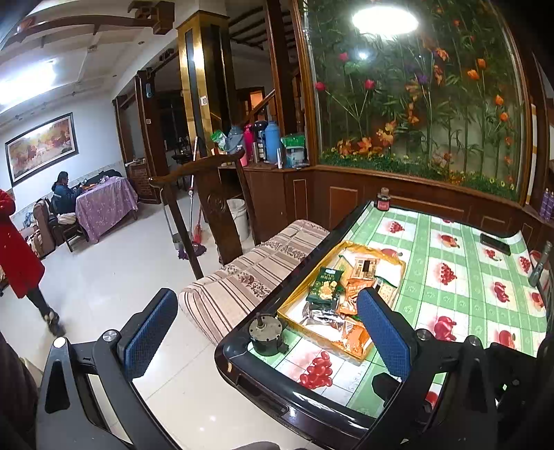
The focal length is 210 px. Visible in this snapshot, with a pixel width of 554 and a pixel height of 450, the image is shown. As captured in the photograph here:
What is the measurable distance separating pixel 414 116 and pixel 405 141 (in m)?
0.201

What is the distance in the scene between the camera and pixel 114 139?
12.184 feet

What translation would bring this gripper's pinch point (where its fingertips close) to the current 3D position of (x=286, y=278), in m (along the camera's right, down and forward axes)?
(0.052, 0.096, 0.398)

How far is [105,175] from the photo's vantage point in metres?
3.405

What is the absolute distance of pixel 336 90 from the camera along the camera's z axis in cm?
128.4

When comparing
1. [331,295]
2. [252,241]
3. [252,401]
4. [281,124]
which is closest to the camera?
[252,401]

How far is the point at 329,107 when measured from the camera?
1389 mm

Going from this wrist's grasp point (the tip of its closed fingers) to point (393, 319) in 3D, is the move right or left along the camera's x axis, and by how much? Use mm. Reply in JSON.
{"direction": "right", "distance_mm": 58}

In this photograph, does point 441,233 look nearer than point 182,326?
Yes

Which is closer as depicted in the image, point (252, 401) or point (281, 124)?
point (252, 401)

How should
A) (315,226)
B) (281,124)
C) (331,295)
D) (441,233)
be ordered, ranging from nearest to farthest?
1. (331,295)
2. (441,233)
3. (315,226)
4. (281,124)

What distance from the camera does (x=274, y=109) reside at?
1719mm

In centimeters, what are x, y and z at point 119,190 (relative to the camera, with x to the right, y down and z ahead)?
(-233.0, -58.1, 277.9)

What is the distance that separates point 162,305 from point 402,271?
1.673ft

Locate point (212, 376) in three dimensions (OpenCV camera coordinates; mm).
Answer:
(-301, 831, 946)

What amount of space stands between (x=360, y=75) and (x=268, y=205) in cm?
131.0

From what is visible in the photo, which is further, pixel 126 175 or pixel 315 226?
pixel 126 175

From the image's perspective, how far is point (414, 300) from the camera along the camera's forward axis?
0.376 metres

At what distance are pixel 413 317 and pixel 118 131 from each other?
5.426 m

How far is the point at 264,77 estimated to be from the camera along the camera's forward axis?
4566mm

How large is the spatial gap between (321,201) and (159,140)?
121.55 inches

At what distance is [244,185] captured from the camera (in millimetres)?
958

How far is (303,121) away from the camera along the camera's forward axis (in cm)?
163.2

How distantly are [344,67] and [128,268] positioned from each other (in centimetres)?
274.0

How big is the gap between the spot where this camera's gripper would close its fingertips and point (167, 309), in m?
0.062

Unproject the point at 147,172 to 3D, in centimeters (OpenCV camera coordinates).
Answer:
(-221.6, -101.6, 344.8)

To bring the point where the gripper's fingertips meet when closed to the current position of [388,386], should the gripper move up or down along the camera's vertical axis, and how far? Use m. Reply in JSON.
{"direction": "down", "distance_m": 0.066}
